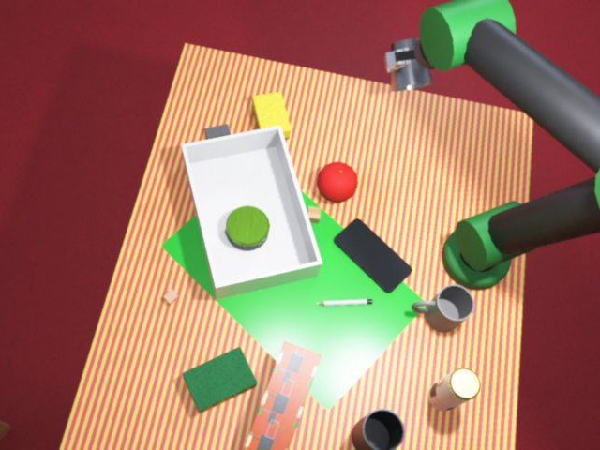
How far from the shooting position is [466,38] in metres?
1.03

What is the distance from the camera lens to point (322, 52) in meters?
2.38

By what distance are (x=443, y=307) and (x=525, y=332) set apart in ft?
2.73

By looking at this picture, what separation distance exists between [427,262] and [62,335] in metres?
1.09

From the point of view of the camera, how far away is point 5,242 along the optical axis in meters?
2.01

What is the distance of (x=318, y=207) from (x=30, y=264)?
1.03 metres

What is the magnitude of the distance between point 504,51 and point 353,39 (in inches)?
58.30

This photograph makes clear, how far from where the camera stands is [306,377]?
1.19 m

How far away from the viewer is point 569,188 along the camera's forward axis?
100.8 cm

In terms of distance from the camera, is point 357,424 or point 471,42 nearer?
point 471,42

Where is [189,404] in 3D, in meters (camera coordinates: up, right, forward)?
(-0.319, -0.196, 1.225)

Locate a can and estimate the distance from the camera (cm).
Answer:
[454, 389], 114.9 cm

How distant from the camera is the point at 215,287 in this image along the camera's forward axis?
1.25 m

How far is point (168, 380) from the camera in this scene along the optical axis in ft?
4.06

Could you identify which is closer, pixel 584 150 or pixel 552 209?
pixel 584 150

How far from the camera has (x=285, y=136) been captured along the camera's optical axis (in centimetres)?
144.3

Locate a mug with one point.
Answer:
(450, 304)

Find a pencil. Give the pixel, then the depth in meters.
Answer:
[346,302], 1.320 meters

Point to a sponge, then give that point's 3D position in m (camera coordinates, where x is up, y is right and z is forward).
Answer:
(271, 112), at (0.232, -0.059, 1.435)

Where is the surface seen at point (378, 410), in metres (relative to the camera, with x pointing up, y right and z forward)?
(-0.305, 0.128, 1.149)

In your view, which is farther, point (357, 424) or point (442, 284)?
point (442, 284)
